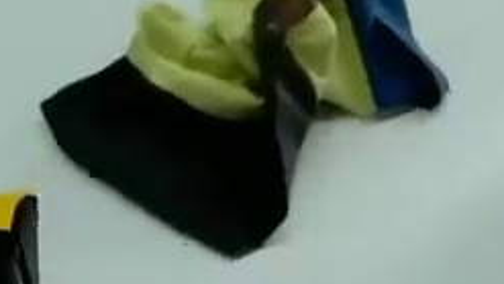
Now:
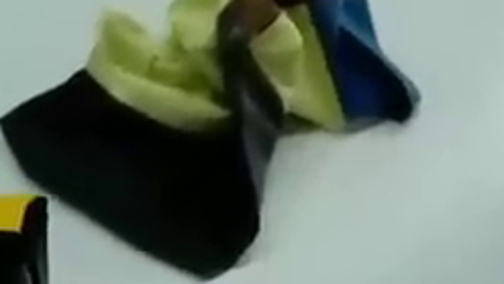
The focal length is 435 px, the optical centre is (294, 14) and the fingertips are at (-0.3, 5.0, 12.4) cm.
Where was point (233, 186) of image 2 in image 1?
[265, 172]
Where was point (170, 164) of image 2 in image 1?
[205, 149]
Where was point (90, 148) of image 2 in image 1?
[129, 132]
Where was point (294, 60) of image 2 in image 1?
[329, 50]
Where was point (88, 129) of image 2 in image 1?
[127, 114]
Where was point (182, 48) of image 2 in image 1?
[220, 38]
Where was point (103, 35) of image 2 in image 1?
[143, 25]
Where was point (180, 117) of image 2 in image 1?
[216, 104]
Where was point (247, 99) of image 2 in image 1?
[281, 89]
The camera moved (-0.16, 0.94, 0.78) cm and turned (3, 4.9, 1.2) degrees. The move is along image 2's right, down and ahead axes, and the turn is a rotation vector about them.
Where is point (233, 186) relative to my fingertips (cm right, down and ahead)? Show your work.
In image 1: (265, 172)
Lens distortion: too large to triangulate
Depth ≈ 22.0 cm
Right of the camera ≈ -3.3 cm
Down from the camera ≈ 9.3 cm
Offset = (right, down, depth) - fingertips = (-3.3, 9.3, 22.0) - (-0.3, 5.0, 12.4) = (-3.0, 4.3, 9.6) cm
Between the fingers? no
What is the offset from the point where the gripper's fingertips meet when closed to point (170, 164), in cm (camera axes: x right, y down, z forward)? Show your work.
In image 1: (205, 149)
Lens distortion: too large to triangulate
Depth ≈ 22.4 cm
Right of the camera ≈ -6.9 cm
Down from the camera ≈ 8.3 cm
Offset = (right, down, depth) - fingertips = (-6.9, 8.3, 22.4) - (-0.3, 5.0, 12.4) = (-6.6, 3.3, 10.0) cm
Between the fingers? no
